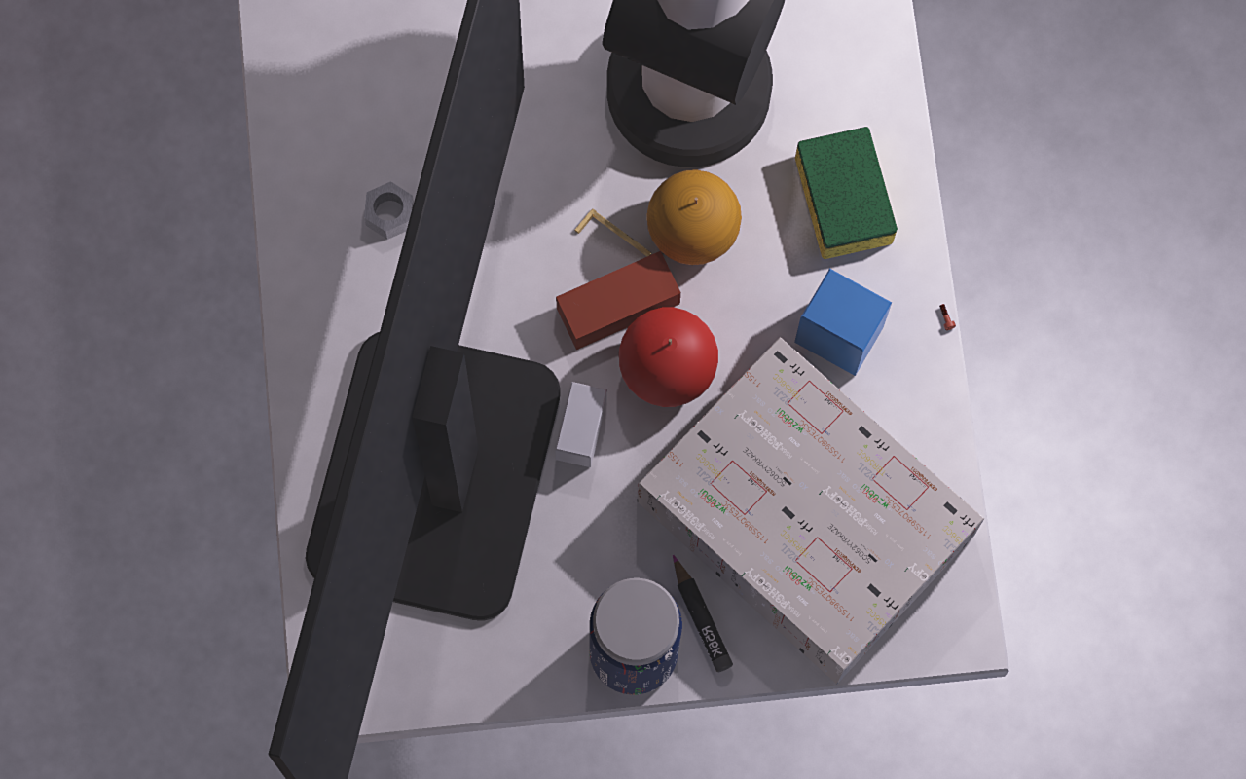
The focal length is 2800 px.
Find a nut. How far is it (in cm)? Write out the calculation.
Location: (384, 196)
Edge pixels: (374, 230), (401, 188)
Size in pixels = sqrt((401 - 374)^2 + (230 - 188)^2) = 50 px
Actual size ≈ 4.2 cm
Distance = focal length * actual size / size in pixels = 2800 * 4.2 / 50 = 235.2 cm
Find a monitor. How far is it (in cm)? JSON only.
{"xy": [419, 430], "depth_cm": 203.6}
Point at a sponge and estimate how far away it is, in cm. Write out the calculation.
Location: (845, 192)
Edge pixels: (830, 134), (861, 250)
Size in pixels = sqrt((861 - 830)^2 + (250 - 134)^2) = 120 px
Actual size ≈ 10.1 cm
Distance = focal length * actual size / size in pixels = 2800 * 10.1 / 120 = 235.7 cm
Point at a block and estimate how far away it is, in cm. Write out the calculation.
Location: (842, 321)
Edge pixels: (809, 303), (875, 340)
Size in pixels = sqrt((875 - 809)^2 + (340 - 303)^2) = 76 px
Actual size ≈ 6.1 cm
Distance = focal length * actual size / size in pixels = 2800 * 6.1 / 76 = 224.7 cm
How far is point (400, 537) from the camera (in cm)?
210.7
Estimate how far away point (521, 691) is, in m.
2.23
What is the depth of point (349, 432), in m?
2.28
